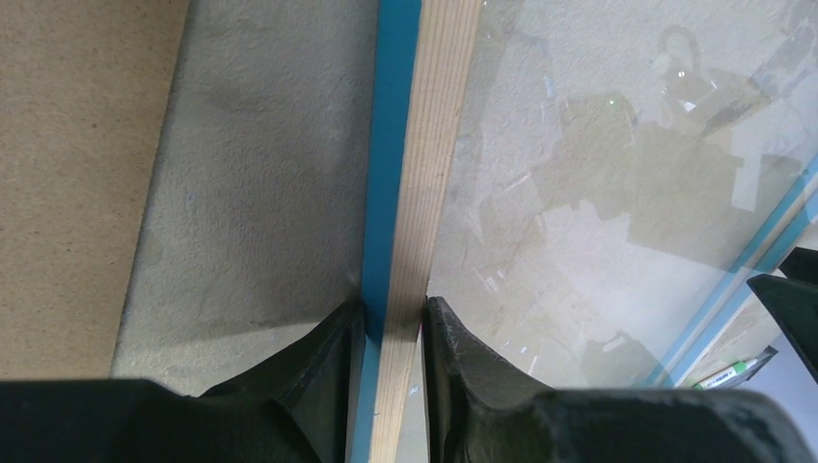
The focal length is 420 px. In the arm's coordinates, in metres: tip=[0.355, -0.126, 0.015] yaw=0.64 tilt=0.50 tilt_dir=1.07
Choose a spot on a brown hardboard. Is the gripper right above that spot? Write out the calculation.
Brown hardboard: pixel (86, 48)
Where the gripper would land: (393, 305)
Gap right in the image ≈ -0.059 m
Gap up in the image ≈ 0.090 m
Image right, in the arm's axes = (cos(yaw), sin(yaw)) = (cos(0.64), sin(0.64)) = (0.802, 0.597)
Image up, in the arm's axes = (-sin(yaw), cos(yaw)) = (-0.597, 0.802)
Move = gap right × image right + gap up × image up = -0.059 × (0.802, 0.597) + 0.090 × (-0.597, 0.802) = (-0.101, 0.037) m
Target = tip + move = (0.355, -0.126) + (-0.101, 0.037) = (0.254, -0.089) m
Distance to move = √((-0.101)² + 0.037²) = 0.108 m
Lined up (within 0.02 m)? 0.108 ≥ 0.02, so no
